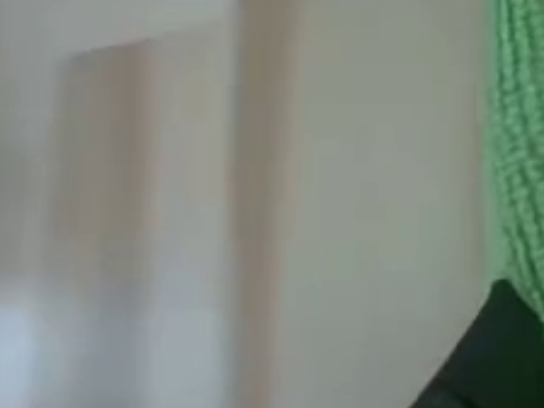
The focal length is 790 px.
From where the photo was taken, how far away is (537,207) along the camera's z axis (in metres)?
0.098

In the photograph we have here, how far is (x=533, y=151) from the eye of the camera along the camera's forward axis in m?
0.098

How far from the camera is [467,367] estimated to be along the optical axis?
0.075 meters

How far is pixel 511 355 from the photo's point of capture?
7.7cm

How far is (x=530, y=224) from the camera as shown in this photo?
0.098 meters
